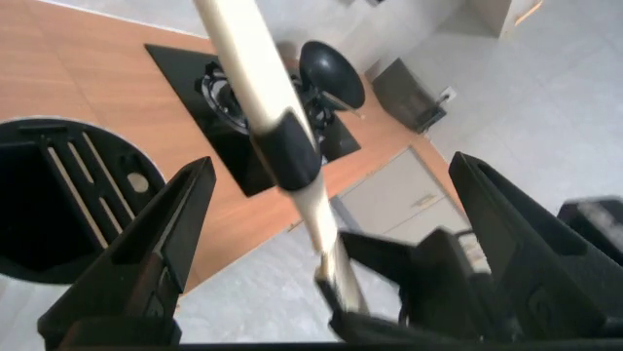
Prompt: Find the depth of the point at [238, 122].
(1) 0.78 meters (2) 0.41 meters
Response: 1

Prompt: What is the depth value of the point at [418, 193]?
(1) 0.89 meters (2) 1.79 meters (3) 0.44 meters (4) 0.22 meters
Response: 2

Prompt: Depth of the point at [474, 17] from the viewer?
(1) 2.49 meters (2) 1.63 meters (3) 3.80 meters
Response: 2

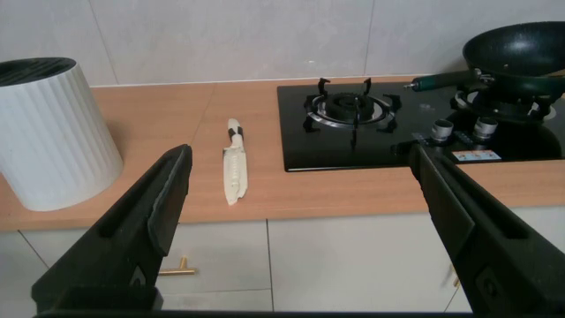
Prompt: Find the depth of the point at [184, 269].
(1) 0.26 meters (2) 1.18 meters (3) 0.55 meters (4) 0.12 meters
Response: 3

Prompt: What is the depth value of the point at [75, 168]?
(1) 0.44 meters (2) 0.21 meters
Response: 1

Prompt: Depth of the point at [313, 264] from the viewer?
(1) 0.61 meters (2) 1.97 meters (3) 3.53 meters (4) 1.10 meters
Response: 1

